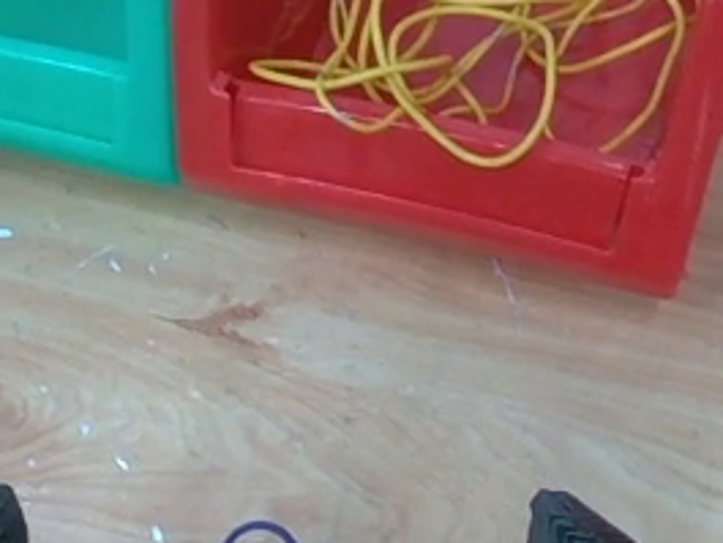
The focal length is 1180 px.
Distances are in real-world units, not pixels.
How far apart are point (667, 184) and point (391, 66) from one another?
0.062 meters

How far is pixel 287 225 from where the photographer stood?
0.309m

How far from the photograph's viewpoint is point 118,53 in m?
0.339

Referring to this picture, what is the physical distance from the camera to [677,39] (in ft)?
0.910

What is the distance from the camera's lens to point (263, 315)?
0.985ft

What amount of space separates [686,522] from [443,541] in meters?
0.055

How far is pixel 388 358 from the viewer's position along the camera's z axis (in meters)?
0.289

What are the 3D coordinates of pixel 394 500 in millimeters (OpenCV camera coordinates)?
(7, 54, 275)

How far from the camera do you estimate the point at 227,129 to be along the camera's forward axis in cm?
27.1

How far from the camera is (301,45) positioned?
30.8cm

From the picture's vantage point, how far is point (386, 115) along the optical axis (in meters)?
0.258

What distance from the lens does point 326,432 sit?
0.934ft

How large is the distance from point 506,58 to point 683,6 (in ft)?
0.148

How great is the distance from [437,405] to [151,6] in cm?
11.3

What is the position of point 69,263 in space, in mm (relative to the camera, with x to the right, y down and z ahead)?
(-80, -2, 318)

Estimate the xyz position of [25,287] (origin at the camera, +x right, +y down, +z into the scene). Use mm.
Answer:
(-92, 5, 318)

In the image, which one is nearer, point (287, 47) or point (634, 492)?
point (634, 492)

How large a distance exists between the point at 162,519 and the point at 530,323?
0.102m
